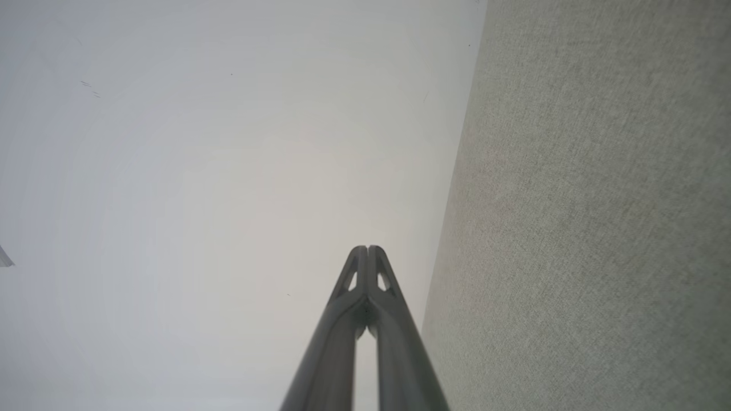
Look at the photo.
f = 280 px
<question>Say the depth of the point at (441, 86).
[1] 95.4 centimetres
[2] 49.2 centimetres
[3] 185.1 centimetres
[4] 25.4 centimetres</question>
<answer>[2] 49.2 centimetres</answer>
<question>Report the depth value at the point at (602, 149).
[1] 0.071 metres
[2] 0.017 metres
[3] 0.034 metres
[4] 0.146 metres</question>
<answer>[4] 0.146 metres</answer>
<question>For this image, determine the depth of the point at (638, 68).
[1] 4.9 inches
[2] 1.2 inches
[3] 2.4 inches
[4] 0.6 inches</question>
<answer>[1] 4.9 inches</answer>
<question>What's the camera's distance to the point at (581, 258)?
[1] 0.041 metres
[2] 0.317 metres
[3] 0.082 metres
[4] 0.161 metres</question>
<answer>[4] 0.161 metres</answer>
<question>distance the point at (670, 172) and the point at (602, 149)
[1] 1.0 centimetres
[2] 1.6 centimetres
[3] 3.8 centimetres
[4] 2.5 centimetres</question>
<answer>[3] 3.8 centimetres</answer>
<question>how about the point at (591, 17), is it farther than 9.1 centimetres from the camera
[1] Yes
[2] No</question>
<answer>[1] Yes</answer>
